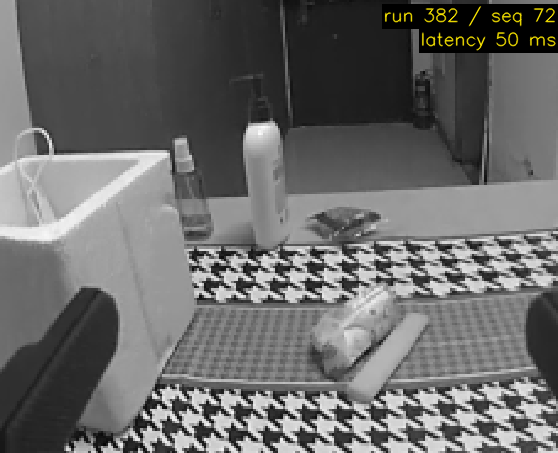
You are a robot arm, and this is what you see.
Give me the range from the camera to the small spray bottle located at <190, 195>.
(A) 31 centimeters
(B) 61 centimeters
B
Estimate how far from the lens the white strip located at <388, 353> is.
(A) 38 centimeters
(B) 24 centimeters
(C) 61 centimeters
A
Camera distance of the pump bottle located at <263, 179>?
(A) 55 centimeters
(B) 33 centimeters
A
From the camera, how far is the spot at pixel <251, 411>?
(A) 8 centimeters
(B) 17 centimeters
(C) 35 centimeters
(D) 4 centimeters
C
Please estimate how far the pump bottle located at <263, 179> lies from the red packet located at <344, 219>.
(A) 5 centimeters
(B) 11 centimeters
B
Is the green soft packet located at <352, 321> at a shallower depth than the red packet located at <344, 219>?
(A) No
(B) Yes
B
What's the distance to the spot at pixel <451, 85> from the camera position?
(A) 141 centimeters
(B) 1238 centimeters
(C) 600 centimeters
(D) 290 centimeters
D
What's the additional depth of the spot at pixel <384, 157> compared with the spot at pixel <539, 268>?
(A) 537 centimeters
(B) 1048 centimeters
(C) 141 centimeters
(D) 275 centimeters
D
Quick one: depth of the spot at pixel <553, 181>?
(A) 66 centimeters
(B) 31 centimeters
A
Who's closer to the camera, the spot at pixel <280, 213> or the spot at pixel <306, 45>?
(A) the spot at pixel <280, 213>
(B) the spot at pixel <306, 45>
A
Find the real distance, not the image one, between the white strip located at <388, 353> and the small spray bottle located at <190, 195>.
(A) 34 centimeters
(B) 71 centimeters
A
